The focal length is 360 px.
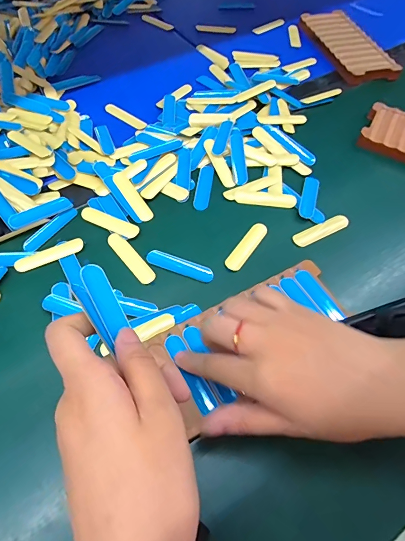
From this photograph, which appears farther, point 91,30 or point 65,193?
point 91,30

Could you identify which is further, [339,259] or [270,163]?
[270,163]

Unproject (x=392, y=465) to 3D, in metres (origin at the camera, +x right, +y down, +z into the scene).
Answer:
(0.124, 0.128, 0.264)

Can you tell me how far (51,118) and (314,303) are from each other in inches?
13.87

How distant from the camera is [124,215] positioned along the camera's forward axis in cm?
35.1

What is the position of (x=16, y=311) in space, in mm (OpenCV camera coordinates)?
(-159, 34, 301)

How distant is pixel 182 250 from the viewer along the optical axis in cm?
33.9

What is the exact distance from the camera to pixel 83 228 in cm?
34.2

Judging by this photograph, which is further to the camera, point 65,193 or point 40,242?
point 65,193

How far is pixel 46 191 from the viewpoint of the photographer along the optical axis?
0.36m

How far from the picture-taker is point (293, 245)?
357 mm

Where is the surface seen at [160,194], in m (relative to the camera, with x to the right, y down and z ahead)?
(-0.044, -0.080, 0.371)

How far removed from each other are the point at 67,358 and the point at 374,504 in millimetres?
225

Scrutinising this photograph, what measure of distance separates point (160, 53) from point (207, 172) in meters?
0.26

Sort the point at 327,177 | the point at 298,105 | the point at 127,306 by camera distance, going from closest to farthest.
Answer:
the point at 127,306
the point at 327,177
the point at 298,105

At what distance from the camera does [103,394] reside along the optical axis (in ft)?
0.51

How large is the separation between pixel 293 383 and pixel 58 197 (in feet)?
0.93

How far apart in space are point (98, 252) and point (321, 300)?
19.9 centimetres

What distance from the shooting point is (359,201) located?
384mm

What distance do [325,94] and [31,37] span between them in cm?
41.8

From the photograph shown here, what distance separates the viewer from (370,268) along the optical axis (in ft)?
1.17

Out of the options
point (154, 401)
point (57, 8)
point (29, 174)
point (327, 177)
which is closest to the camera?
point (154, 401)

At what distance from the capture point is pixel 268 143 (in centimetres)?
41.5
